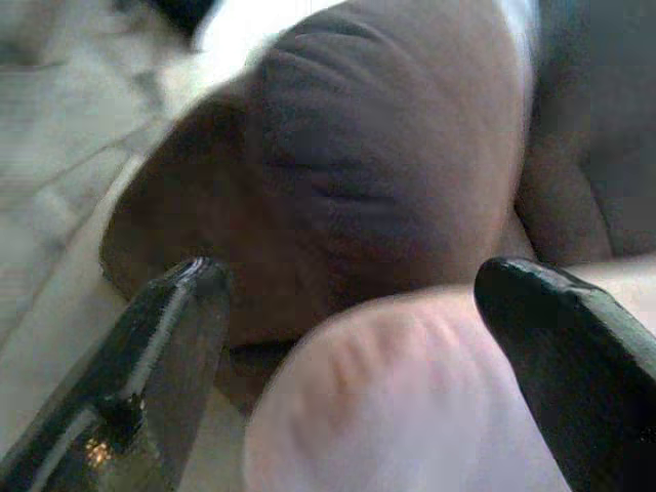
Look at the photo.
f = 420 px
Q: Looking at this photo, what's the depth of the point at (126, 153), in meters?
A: About 0.737m.
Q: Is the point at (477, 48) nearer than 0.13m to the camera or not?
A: No.
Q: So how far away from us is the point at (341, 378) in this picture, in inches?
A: About 6.0in.
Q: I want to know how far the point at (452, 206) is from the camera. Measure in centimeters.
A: About 24.1cm.
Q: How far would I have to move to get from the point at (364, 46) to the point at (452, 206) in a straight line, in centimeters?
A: About 10.0cm.
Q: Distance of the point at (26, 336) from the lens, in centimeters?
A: About 57.5cm.
